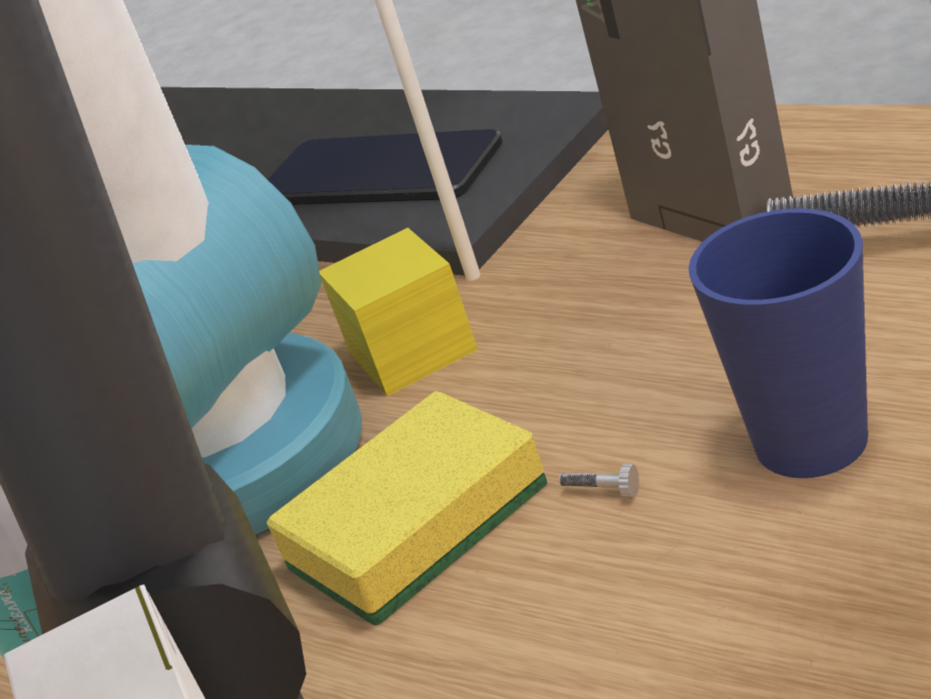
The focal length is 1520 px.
The nearer to the camera, of the cup near (793, 338) and the phone near (381, 167), is the cup.
Seen from the camera, the sponge near (407, 505) lies at a depth of 638 millimeters.
In this photo, of the block near (398, 310) and pixel (665, 603), the more distant one is the block near (398, 310).
The depth of pixel (286, 179) is 954 millimeters.
